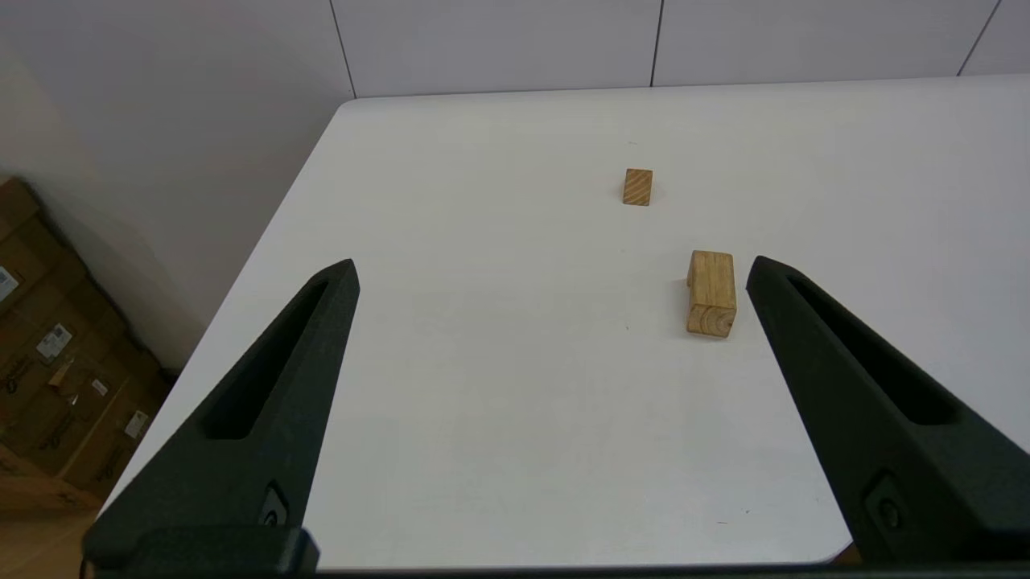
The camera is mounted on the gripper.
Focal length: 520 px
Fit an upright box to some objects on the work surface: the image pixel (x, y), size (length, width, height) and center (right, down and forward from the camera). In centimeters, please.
- wooden block: [710, 277]; [5.8, 3.1, 3.2]; [14.3, 0.4, 38.3] cm

